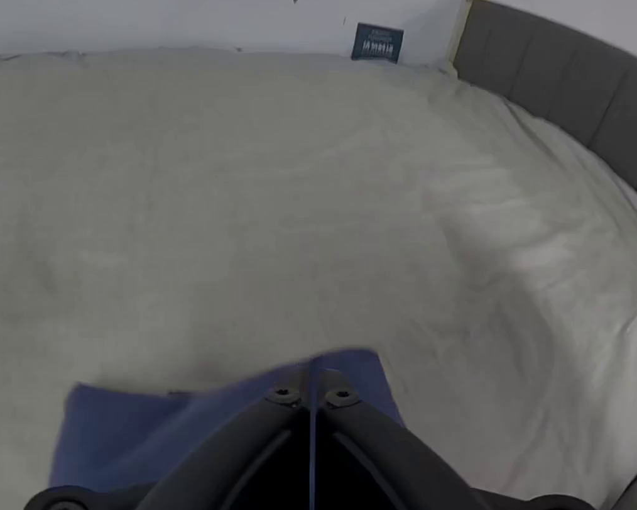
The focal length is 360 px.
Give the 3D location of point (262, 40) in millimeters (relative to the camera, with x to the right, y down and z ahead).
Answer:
(-157, -584, 851)

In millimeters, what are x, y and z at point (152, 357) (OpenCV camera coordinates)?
(-141, 91, 279)

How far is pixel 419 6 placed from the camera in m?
0.859

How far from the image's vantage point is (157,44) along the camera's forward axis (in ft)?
2.586

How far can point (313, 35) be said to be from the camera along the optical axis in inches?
34.30

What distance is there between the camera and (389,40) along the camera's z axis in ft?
3.022

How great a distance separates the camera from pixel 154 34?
0.764 m

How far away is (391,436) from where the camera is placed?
0.252ft

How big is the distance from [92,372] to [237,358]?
12.8cm

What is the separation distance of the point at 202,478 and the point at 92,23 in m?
1.087

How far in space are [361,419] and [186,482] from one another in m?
0.045

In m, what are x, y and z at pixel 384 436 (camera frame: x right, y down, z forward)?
(0.015, 0.043, 0.077)

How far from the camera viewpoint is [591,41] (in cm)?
51.9

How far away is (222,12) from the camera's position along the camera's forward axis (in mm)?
769

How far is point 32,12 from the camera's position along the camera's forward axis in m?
0.600
